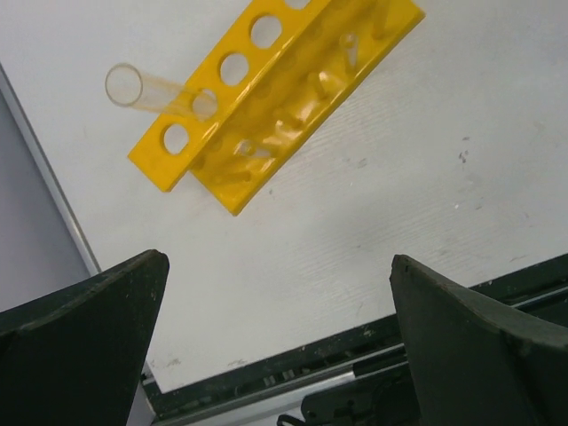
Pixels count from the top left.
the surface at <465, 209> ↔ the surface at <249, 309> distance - 22 cm
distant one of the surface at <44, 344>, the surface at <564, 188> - The surface at <564, 188>
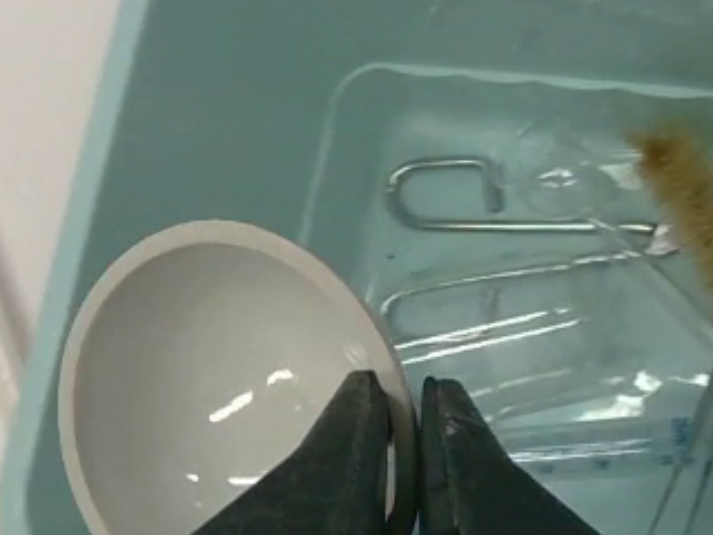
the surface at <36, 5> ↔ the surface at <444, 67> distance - 27 cm
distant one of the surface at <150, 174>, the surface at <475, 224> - The surface at <475, 224>
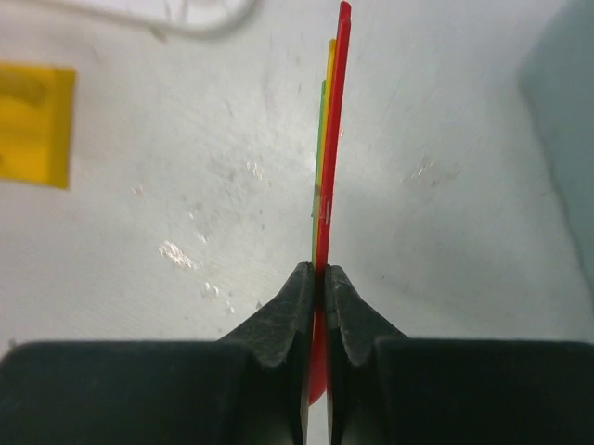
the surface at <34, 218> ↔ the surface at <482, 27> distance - 31 cm
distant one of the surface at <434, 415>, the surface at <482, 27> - The surface at <482, 27>
